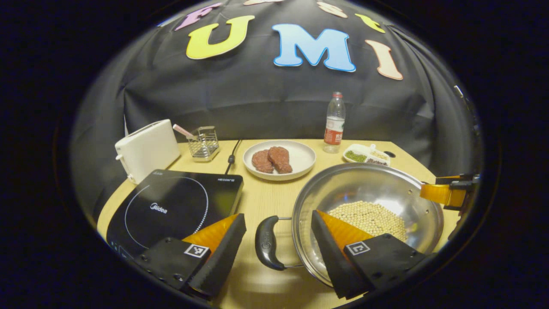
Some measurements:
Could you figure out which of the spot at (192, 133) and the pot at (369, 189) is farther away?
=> spot at (192, 133)
